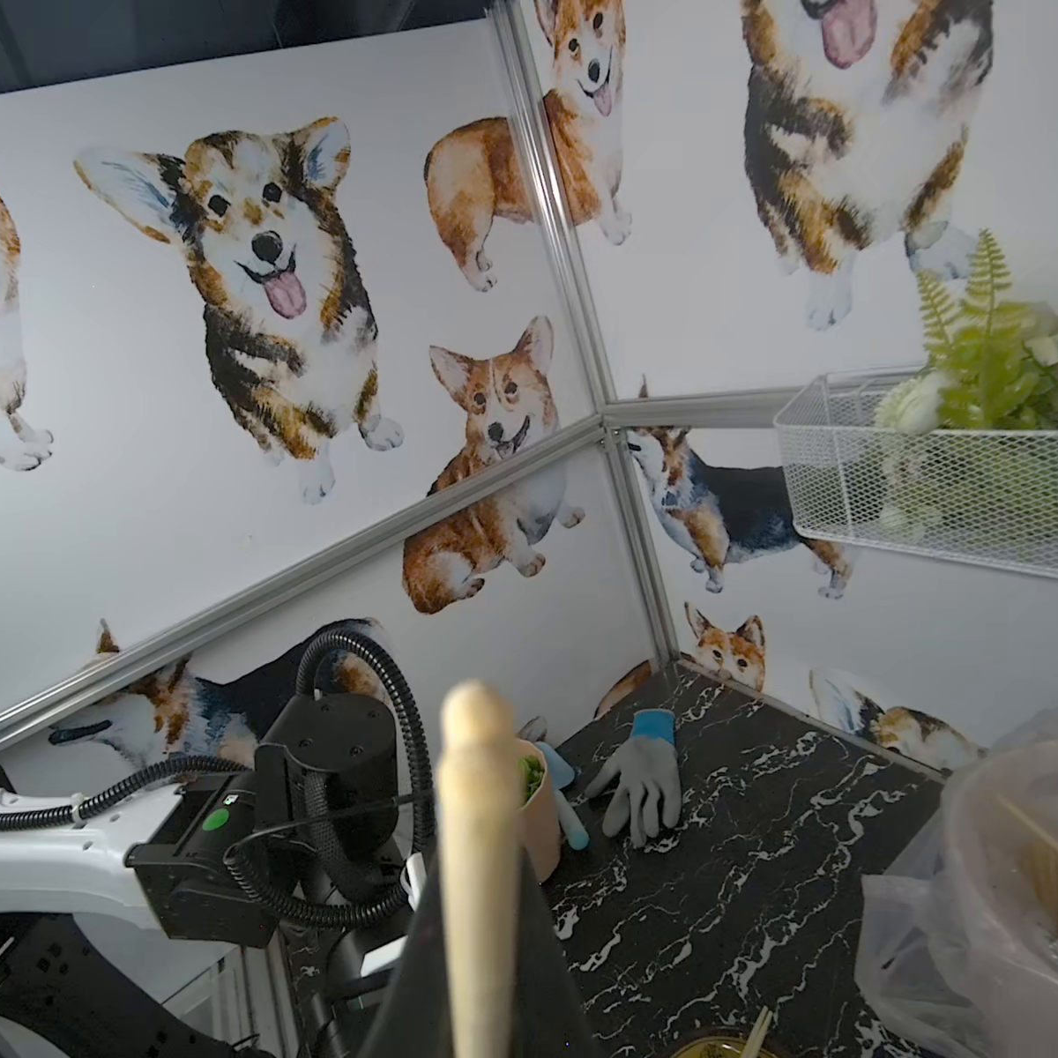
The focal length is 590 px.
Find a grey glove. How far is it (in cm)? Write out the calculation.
Location: (645, 762)
Endpoints: (628, 737), (638, 848)
Span in the image = √((638 − 628)² + (848 − 737)²) = 111 px
Actual span ≈ 15.0 cm
Distance = focal length × actual span ÷ span in the image = 590 × 15.0 ÷ 111 = 79.7 cm
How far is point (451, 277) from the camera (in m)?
0.80
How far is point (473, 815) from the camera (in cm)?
6.2
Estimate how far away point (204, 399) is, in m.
0.68
